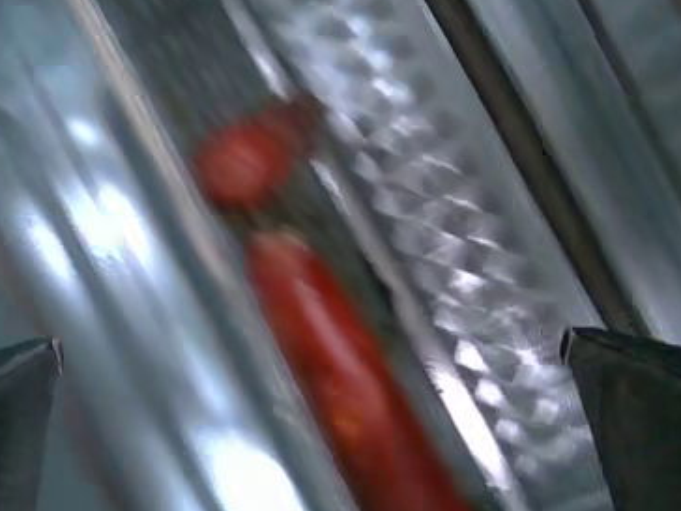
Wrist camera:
**What's the z-distance of the surface at x=601, y=452 from the camera?**
Roughly 10 cm.

**How much distance separates the camera from the surface at x=603, y=425?**
Roughly 10 cm.

**What's the camera's distance to the surface at x=653, y=504?**
Roughly 9 cm.

**How far back from the lens is the surface at x=584, y=360?**
Roughly 10 cm.

**What's the depth of the surface at x=28, y=416 in this frame?**
Roughly 8 cm.

**Find the distance between the surface at x=601, y=452 and the surface at x=17, y=420.**
Roughly 8 cm.

